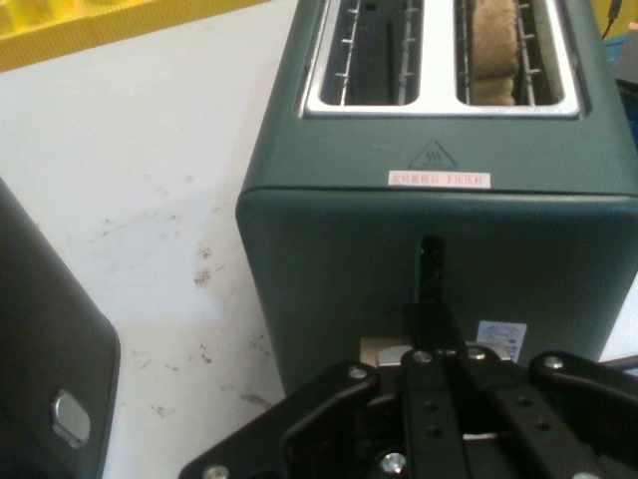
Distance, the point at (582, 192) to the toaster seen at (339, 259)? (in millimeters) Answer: 75 millimeters
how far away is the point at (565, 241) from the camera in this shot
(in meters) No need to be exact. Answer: 0.18 meters
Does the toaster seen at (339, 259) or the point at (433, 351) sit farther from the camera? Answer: the toaster seen at (339, 259)
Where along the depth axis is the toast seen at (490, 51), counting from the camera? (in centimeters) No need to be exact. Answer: 22 centimeters
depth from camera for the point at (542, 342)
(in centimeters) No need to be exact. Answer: 22 centimeters
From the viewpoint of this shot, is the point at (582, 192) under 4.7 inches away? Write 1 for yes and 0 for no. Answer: 0
